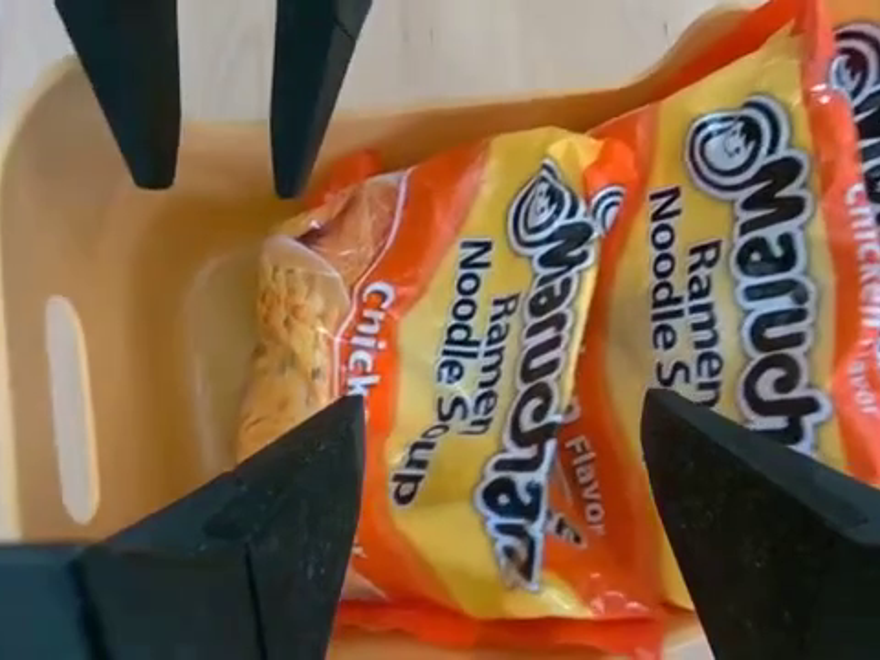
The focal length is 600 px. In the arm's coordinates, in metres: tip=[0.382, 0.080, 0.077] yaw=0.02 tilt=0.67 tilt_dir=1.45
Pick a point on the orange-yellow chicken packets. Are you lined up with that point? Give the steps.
Orange-yellow chicken packets: pixel (662, 314)
Spot straight below the gripper: (444, 467)
Gap right in the picture ~ 0.035 m
Gap up in the picture ~ 0.025 m
Picture right, in the arm's axes = (cos(yaw), sin(yaw)) = (cos(0.02), sin(0.02)) = (1.000, 0.020)
Picture up, in the arm's axes = (-sin(yaw), cos(yaw)) = (-0.020, 1.000)
Move = gap right * picture right + gap up * picture up = 0.035 * (1.000, 0.020) + 0.025 * (-0.020, 1.000) = (0.035, 0.026) m
Goal = tip + move = (0.382, 0.080) + (0.035, 0.026) = (0.417, 0.106) m
Length of the move = sqrt(0.035**2 + 0.026**2) = 0.044 m
Lined up (within 0.02 m)? 0.044 >= 0.02, so no
